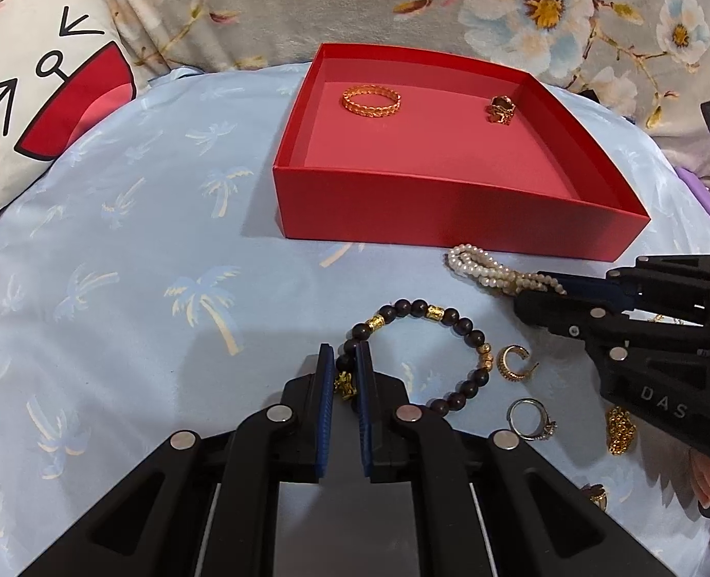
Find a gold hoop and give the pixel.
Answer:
(513,361)

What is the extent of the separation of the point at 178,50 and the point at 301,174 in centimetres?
42.0

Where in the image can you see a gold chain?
[619, 430]

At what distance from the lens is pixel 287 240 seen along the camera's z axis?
16.8cm

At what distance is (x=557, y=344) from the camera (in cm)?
13.9

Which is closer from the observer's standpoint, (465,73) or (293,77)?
(465,73)

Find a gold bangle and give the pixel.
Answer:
(370, 100)

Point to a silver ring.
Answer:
(529, 417)

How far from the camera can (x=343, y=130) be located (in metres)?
0.23

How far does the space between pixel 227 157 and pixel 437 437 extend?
0.23 meters

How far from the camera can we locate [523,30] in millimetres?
291

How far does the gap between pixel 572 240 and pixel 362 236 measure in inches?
5.17

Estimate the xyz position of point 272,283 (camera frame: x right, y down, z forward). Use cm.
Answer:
(-4.0, -0.2, 15.1)

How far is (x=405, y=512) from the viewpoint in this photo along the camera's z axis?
0.308ft

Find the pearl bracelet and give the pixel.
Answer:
(477, 266)

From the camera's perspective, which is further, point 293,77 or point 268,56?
point 268,56

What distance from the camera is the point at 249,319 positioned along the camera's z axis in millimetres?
139

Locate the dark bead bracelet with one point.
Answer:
(447, 320)

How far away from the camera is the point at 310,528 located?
0.09 m

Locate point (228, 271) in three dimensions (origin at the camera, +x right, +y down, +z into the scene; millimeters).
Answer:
(-65, -8, 154)

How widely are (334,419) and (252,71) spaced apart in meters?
0.40

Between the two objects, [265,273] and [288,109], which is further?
[288,109]

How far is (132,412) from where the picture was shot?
0.10 metres
